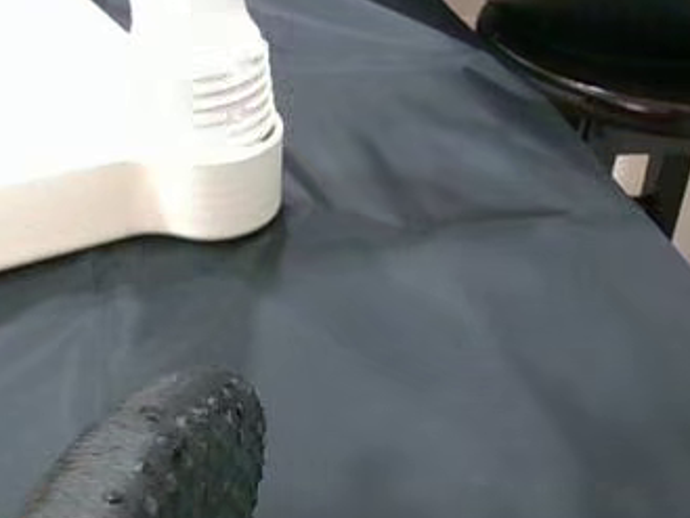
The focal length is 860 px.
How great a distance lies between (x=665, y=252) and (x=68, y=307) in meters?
0.237

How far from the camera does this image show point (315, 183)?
38.9 cm

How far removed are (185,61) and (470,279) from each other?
13.2cm

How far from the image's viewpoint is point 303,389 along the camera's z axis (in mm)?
285

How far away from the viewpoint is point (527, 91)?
0.479 metres

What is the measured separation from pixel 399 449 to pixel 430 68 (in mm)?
290

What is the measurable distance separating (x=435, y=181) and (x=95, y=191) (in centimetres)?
15.1

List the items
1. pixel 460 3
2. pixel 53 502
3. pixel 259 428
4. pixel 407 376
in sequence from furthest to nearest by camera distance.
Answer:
1. pixel 460 3
2. pixel 407 376
3. pixel 259 428
4. pixel 53 502

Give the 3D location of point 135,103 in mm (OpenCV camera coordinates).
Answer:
(-75, -56, 324)

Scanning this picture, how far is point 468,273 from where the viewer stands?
339 mm

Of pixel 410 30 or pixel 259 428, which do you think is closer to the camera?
pixel 259 428

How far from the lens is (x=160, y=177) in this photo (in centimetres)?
32.9

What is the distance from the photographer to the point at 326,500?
0.248m

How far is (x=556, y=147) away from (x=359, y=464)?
0.754 ft

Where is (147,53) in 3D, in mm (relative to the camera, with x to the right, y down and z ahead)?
(-65, -69, 302)

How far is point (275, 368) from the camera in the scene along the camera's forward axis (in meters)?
0.293

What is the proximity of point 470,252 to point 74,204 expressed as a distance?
0.153 metres

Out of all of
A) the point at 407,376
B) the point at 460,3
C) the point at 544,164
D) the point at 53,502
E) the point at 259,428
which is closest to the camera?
the point at 53,502

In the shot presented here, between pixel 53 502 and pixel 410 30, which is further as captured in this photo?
pixel 410 30

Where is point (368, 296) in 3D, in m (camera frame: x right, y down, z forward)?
(0.010, 0.015, 0.325)

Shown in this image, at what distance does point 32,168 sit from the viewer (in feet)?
1.045

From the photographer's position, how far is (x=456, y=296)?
32.6 cm

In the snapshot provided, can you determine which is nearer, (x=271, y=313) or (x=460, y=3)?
(x=271, y=313)
